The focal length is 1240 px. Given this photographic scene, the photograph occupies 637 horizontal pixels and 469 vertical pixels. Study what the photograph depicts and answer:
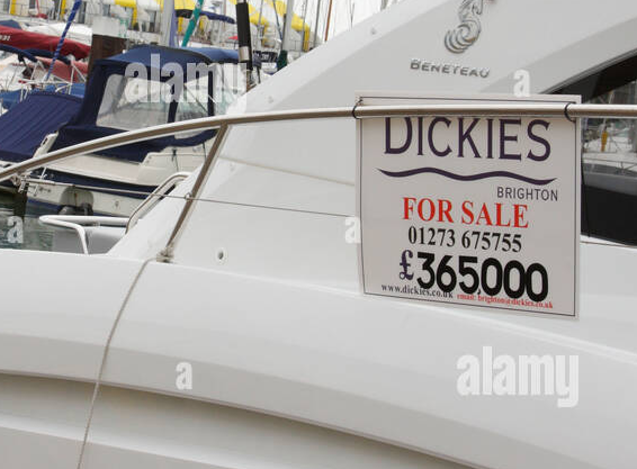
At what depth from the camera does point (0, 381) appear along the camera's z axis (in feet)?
10.2

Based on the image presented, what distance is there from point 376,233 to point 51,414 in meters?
0.93

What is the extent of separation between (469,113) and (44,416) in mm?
1282

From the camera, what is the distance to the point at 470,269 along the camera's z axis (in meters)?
2.81

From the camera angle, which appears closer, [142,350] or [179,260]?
[142,350]

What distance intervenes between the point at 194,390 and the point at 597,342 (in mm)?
1031

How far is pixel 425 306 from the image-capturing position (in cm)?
289

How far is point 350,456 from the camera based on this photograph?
285 centimetres

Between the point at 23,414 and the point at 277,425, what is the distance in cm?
67

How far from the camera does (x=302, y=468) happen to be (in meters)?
2.86

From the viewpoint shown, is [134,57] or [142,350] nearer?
[142,350]

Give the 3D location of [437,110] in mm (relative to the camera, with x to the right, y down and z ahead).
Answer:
(263, -276, 2785)

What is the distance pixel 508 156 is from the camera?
108 inches

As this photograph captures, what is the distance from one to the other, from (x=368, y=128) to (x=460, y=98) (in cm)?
22

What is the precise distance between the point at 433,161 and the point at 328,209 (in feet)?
4.50

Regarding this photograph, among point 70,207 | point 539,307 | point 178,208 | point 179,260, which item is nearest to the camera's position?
point 539,307

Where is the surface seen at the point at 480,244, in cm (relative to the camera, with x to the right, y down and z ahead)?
(35, 2, 279)

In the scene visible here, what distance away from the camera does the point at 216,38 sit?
102 ft

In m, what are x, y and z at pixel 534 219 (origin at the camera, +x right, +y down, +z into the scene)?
(0.46, -0.03, 2.73)

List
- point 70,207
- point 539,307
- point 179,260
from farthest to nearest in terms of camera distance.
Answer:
1. point 70,207
2. point 179,260
3. point 539,307

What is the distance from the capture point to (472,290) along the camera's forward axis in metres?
2.82

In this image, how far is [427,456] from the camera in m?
2.77

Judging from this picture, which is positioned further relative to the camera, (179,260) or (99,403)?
(179,260)
